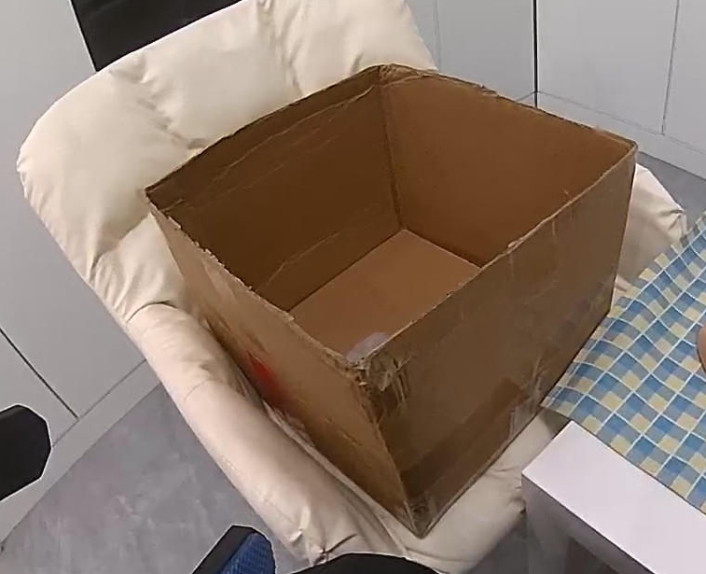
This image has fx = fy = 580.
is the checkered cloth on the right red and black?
no, it's blue and yellow

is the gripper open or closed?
can't tell, it isn't clearly visible

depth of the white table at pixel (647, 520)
13.7 in

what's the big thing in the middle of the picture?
it's an open cardboard box.

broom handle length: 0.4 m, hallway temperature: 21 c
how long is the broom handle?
the broom handle is 0.4 m long.

